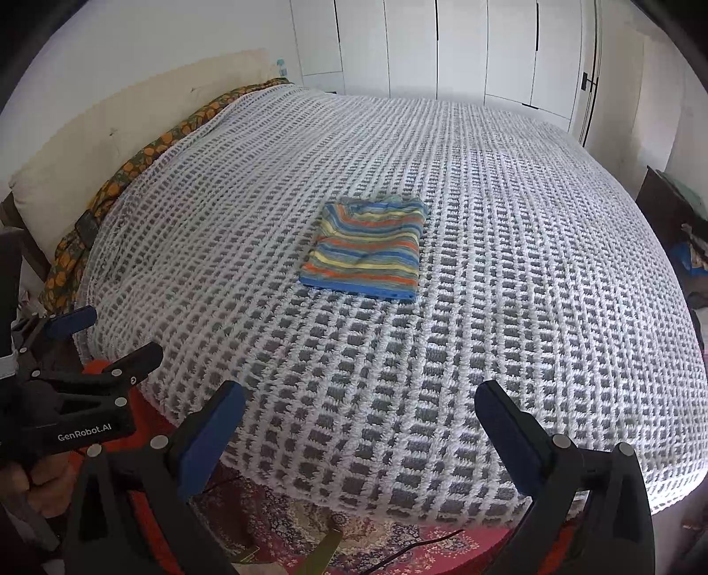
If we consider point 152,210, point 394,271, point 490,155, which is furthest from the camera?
point 490,155

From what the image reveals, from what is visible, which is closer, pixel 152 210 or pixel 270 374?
pixel 270 374

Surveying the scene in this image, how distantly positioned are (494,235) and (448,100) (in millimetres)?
1975

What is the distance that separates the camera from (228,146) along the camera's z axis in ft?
2.438

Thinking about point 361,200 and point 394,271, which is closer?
point 394,271

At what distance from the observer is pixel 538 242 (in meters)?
0.472

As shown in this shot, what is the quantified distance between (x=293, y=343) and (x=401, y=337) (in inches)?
6.11

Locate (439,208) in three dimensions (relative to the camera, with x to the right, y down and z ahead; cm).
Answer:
(18.0, -21.0, 56.1)

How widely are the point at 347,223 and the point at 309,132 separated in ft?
2.130

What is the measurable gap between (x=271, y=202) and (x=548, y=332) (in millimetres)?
639

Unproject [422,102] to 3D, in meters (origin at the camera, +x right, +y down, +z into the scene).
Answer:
(0.358, -1.116, 1.187)

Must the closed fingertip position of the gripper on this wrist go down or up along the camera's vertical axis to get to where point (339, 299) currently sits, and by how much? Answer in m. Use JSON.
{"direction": "up", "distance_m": 0.041}

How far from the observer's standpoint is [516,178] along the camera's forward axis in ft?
2.067

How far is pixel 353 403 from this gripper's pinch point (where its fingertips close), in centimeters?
21.9

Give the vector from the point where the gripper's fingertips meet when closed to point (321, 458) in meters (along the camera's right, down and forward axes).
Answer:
(-0.045, 0.149, 0.156)

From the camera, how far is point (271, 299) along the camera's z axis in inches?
17.05

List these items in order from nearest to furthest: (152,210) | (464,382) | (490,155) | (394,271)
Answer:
(464,382) < (394,271) < (152,210) < (490,155)

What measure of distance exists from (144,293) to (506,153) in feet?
3.615

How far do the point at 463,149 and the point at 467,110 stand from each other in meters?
0.652

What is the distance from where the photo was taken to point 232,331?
39.0 cm

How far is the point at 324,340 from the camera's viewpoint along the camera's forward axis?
0.385 meters

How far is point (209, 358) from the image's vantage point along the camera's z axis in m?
0.354

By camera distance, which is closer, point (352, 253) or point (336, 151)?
point (352, 253)

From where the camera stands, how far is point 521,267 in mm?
446

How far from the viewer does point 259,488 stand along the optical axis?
0.592 m

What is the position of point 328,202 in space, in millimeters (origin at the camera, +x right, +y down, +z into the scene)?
(-69, -230, 593)

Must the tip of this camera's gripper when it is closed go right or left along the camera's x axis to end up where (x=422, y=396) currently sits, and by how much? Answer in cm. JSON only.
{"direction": "right", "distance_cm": 8.0}
